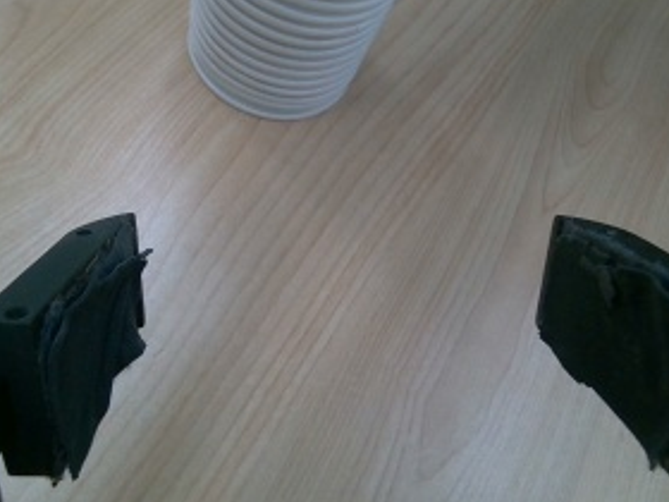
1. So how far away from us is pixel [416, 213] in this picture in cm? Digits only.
21.4
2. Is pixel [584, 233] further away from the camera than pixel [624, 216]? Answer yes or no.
no
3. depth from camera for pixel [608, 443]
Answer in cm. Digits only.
20.5
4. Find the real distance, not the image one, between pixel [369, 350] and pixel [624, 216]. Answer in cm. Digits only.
14.7
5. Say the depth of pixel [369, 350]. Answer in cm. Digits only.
18.6
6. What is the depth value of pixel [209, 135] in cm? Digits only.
19.7
